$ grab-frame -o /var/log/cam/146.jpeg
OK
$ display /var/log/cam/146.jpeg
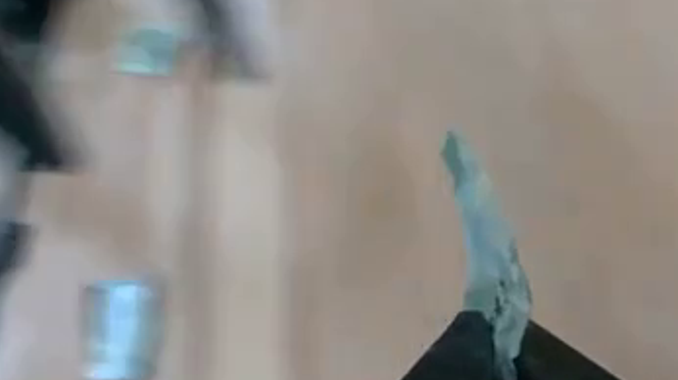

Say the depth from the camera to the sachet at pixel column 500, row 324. The sachet at pixel column 500, row 324 sits about 97 mm away.
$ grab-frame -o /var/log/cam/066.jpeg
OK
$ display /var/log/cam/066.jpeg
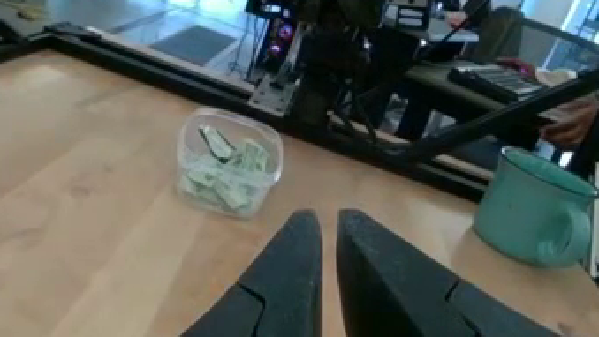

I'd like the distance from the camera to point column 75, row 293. The depth is 344 mm.
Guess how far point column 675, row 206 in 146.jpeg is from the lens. Its depth is about 146 mm.
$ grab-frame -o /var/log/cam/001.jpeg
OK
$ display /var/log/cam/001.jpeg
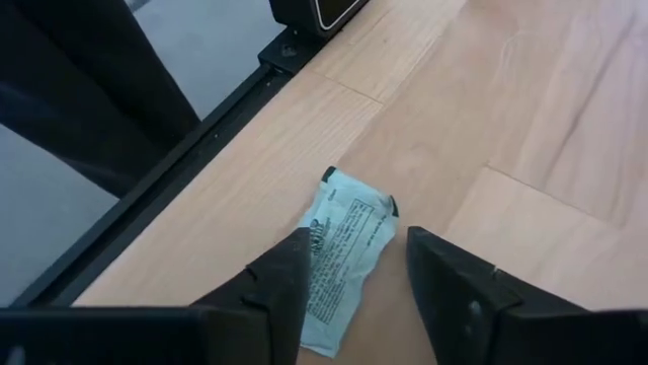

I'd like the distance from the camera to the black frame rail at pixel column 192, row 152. About 119 mm from the camera.
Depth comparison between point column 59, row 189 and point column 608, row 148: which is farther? That's point column 59, row 189.
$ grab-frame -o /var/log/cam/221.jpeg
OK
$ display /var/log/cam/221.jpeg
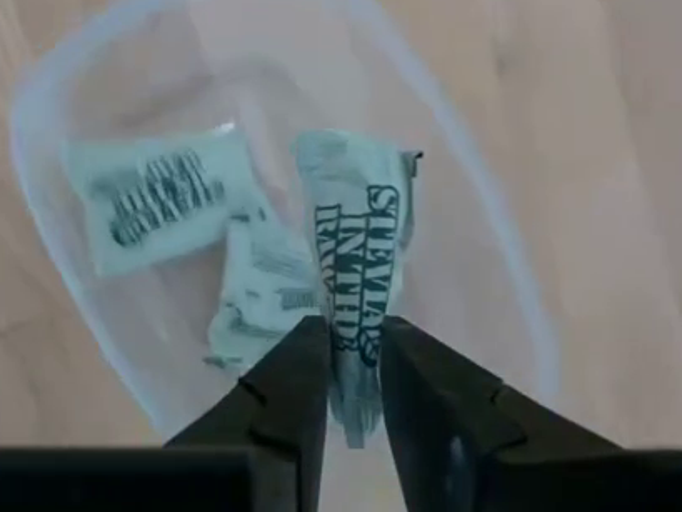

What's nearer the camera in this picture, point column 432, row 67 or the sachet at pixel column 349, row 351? The sachet at pixel column 349, row 351 is closer.
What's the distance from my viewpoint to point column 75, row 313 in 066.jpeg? Maybe 331 mm.
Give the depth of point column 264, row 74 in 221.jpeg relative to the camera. The depth is 172 mm.
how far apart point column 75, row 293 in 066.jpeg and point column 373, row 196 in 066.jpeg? About 387 mm, straight-line.
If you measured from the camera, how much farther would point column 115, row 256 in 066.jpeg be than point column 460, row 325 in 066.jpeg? Around 327 mm, I think.
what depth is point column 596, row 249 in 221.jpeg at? I'd estimate 212 mm.
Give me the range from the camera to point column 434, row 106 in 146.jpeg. Maybe 216 mm.
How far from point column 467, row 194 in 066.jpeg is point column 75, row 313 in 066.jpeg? Around 562 mm.
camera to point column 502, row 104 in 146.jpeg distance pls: It's roughly 196 mm from the lens.
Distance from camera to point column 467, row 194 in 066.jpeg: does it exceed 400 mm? Yep.
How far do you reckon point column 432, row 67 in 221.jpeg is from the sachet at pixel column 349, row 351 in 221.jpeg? Roughly 123 mm in a straight line.
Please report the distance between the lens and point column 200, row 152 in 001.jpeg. Roughly 118 mm.
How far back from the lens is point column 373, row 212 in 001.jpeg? It's roughly 99 mm from the lens.
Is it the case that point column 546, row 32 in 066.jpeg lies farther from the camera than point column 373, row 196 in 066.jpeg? Yep.
